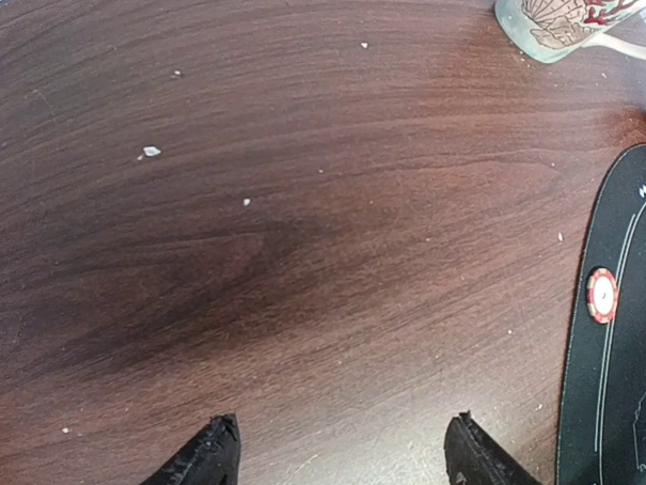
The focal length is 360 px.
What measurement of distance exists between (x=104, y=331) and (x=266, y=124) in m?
0.127

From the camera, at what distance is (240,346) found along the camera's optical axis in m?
0.152

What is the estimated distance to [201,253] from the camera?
0.511 feet

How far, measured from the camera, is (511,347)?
0.182 meters

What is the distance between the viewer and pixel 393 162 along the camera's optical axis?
0.607 ft

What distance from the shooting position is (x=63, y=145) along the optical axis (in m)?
0.149

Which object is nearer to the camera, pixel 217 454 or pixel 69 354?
pixel 217 454

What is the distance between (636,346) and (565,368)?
0.101 m

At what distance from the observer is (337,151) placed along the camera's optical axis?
0.588 feet

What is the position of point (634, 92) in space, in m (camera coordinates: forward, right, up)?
(0.282, 0.359, 0.179)

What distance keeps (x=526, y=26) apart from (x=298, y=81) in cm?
18.9

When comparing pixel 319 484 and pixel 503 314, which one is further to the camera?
pixel 503 314

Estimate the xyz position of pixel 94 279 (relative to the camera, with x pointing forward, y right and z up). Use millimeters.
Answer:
(143, -105, -16)

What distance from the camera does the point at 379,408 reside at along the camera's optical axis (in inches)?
6.30

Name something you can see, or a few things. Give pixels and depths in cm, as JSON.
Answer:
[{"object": "mug", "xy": [554, 17], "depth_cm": 18.8}, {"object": "single chip", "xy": [601, 295], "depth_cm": 20.2}]

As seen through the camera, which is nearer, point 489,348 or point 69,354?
point 69,354

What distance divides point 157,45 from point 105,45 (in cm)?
3.4

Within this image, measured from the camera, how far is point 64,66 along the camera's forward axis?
6.08 inches
